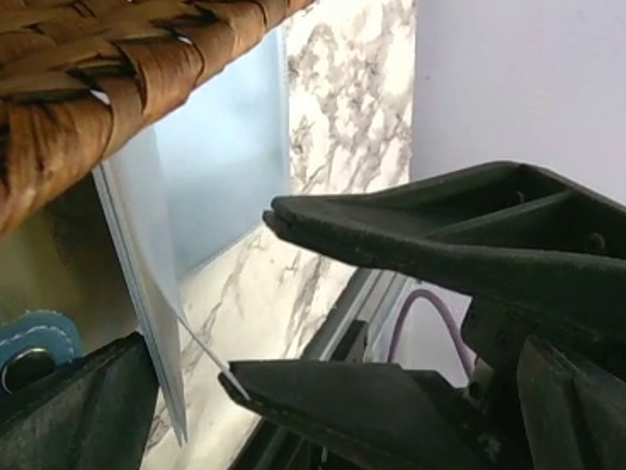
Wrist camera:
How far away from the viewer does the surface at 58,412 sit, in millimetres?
106mm

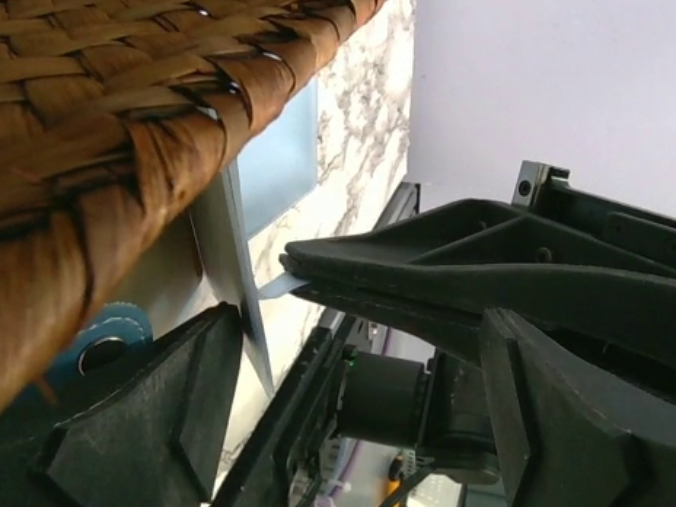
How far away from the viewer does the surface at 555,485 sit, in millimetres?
87mm

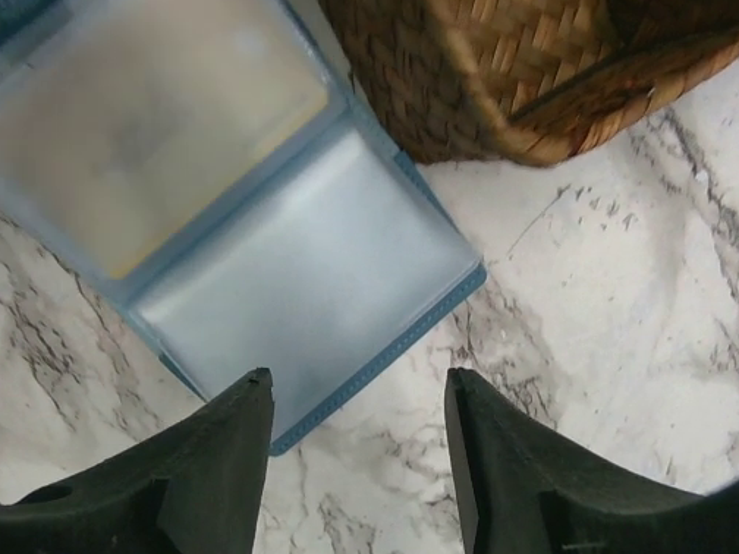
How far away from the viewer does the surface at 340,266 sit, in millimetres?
180mm

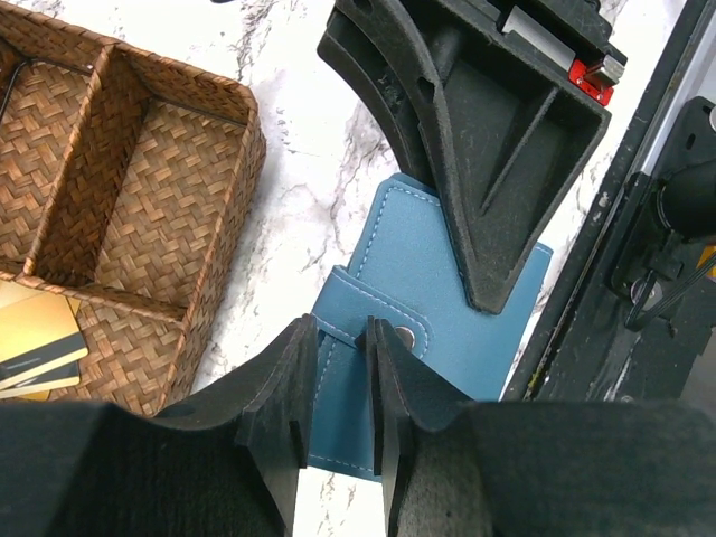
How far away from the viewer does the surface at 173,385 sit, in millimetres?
268mm

